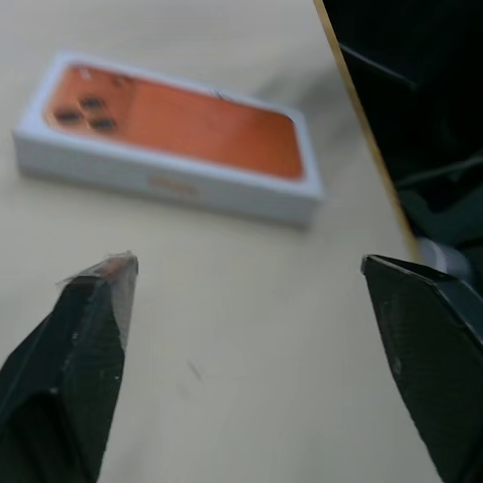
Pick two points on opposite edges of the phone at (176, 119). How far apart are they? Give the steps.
Actual size ≈ 15.0 cm
Endpoints: (52, 95), (298, 144)
Size in pixels = √((298 - 52)² + (144 - 95)²) = 251 px
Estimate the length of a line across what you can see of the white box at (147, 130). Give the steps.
Actual size ≈ 17.1 cm
Endpoints: (26, 107), (316, 164)
Size in pixels = √((316 - 26)² + (164 - 107)²) = 296 px
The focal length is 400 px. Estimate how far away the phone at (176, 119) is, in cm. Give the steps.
Distance = focal length · actual size / size in pixels = 400 · 15.0 / 251 = 23.9 cm
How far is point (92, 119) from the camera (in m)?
0.211
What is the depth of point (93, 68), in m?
0.236
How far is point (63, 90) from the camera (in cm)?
21.9
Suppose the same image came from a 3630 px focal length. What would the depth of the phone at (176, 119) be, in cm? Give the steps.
Distance = focal length · actual size / size in pixels = 3630 · 15.0 / 251 = 216.9 cm
